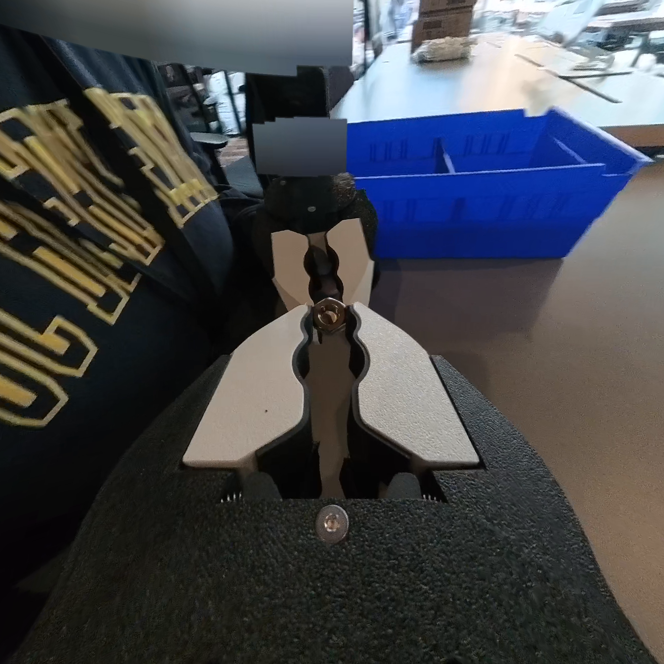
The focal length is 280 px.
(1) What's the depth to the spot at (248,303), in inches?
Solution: About 12.6 inches.
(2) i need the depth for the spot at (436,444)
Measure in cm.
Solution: About 6.5 centimeters.
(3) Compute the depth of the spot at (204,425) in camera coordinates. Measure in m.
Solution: About 0.070 meters.
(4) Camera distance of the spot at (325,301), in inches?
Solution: About 5.5 inches.
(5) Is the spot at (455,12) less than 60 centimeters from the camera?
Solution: No.
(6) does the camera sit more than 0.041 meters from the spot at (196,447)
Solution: Yes.
